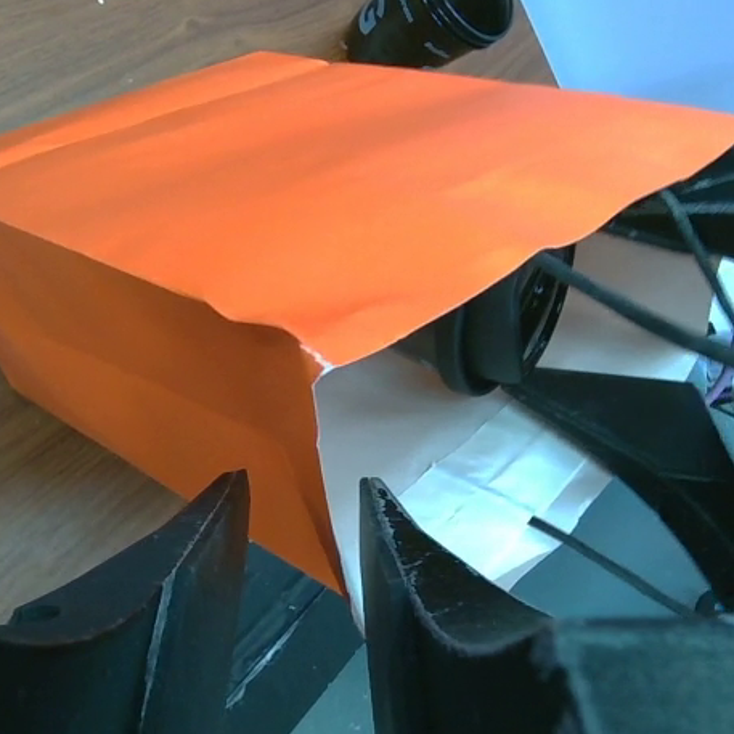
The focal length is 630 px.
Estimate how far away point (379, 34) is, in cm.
45.2
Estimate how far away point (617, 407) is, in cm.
23.4
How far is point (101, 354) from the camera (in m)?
0.191
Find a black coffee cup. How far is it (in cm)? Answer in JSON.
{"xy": [407, 28], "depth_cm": 43.1}
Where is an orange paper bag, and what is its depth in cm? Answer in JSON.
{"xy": [121, 225], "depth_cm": 16.9}
